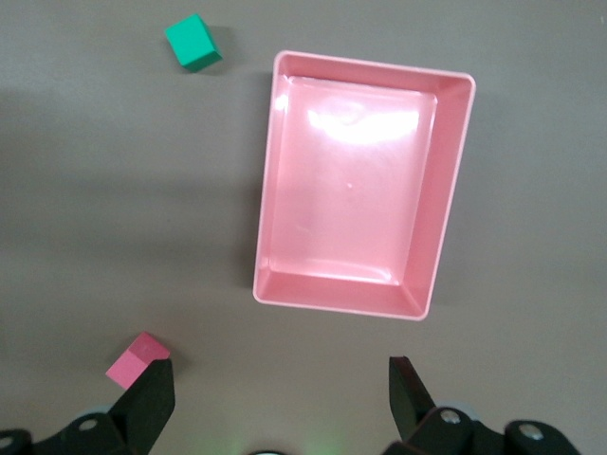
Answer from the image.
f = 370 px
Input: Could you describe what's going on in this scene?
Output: An empty, shiny container sits on a plain grey surface, with two small colored blocks lying outside it. Black gripper fingers reach in from the bottom edge, and the left one is right beside one of the blocks.
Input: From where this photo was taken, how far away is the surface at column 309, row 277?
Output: 59 cm
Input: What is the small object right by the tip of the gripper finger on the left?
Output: A pink block.
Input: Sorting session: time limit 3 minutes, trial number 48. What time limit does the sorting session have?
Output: The sorting session has a time limit of 3 minutes.
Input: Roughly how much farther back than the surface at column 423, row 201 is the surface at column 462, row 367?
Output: 8 cm
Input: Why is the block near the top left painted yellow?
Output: It's actually green, not yellow.
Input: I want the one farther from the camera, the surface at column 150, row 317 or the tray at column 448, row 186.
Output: The surface at column 150, row 317
